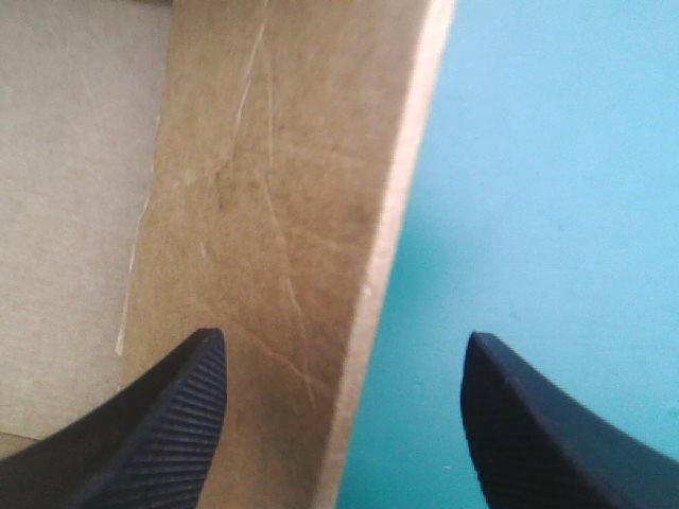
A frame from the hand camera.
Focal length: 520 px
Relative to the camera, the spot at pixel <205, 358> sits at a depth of 10 centimeters.
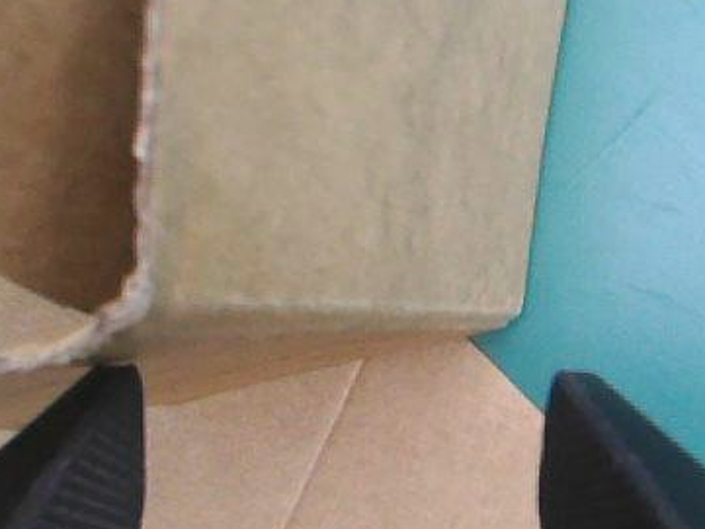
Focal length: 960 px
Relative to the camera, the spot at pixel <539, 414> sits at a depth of 25 centimeters.
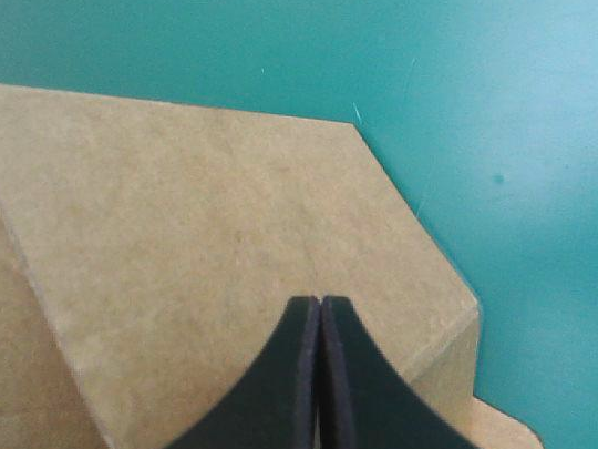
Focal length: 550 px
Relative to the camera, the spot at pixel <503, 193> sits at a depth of 23 centimeters.
